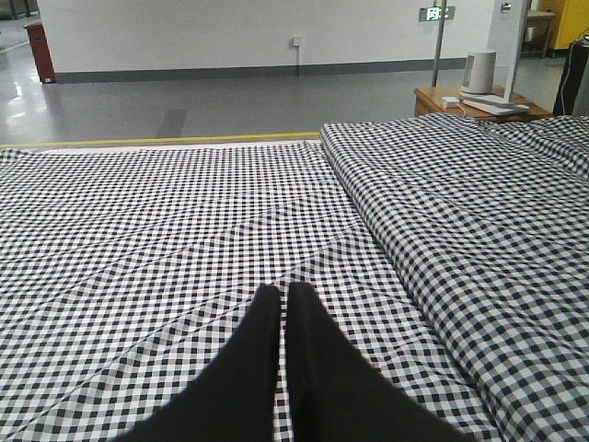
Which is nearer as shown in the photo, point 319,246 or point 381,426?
point 381,426

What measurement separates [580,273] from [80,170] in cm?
125.7

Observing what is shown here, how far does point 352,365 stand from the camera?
0.079 metres

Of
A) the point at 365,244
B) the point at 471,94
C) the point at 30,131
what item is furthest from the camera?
the point at 30,131

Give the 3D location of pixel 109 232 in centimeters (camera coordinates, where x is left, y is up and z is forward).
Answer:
(39.4, -7.0, 103.2)

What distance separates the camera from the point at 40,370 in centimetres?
67.5

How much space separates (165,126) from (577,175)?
2.877 m

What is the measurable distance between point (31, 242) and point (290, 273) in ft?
1.908

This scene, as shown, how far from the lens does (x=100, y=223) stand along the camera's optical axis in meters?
1.069

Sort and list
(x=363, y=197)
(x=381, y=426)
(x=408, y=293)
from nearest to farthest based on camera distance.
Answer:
1. (x=381, y=426)
2. (x=408, y=293)
3. (x=363, y=197)

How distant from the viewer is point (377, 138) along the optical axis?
4.372ft

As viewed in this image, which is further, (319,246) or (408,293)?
(319,246)

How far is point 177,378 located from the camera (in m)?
0.655

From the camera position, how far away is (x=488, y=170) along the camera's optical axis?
3.519 feet

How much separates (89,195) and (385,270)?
2.607 feet

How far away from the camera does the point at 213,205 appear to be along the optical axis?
1.131 metres

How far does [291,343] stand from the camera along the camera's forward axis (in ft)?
0.335

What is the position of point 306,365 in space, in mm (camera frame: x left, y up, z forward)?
(-4, -28, 79)

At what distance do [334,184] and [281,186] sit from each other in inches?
5.63

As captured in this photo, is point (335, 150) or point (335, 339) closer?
point (335, 339)

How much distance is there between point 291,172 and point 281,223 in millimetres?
294

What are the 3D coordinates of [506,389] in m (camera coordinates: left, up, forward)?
(-0.267, -0.226, 0.550)

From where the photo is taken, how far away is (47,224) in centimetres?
107.0
